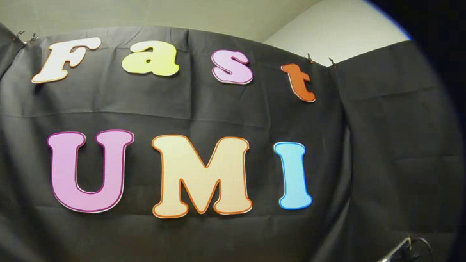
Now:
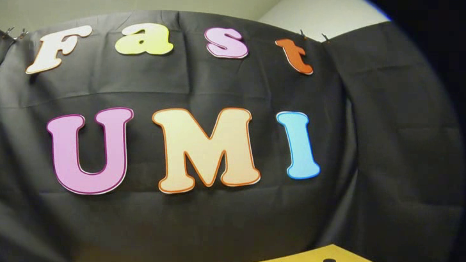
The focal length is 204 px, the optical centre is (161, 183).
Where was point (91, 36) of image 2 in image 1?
[99, 49]
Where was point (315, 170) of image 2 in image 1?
[307, 201]
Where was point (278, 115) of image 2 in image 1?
[276, 146]
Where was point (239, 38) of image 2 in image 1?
[245, 62]
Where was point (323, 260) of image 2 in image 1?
out of view
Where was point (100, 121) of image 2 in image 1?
[101, 141]
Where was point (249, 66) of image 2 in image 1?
[252, 93]
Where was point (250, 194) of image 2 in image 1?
[241, 222]
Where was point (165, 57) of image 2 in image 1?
[170, 79]
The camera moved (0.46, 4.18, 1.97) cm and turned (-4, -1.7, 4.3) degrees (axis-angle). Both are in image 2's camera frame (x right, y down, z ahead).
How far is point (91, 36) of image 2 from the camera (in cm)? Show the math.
Same point in image 1: (99, 49)
Lens distortion: too large to triangulate
Depth by eye ≈ 65.7 cm
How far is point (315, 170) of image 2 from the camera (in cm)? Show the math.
Same point in image 1: (307, 201)
Lens distortion: too large to triangulate
Depth by eye ≈ 60.7 cm
